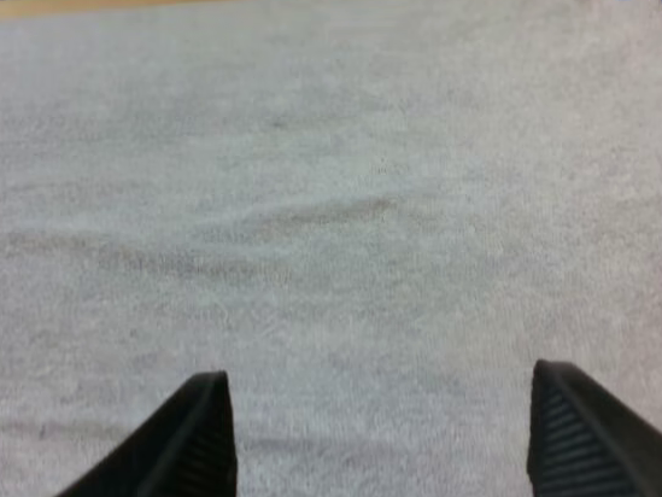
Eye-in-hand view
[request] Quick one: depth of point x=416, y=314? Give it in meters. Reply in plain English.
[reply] Looking through the camera, point x=416, y=314 is about 0.414 m away.
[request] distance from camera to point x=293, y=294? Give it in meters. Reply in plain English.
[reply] Looking through the camera, point x=293, y=294 is about 0.438 m away.
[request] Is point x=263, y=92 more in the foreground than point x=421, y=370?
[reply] no
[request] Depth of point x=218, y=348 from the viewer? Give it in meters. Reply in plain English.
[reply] In this image, the depth of point x=218, y=348 is roughly 0.418 m.
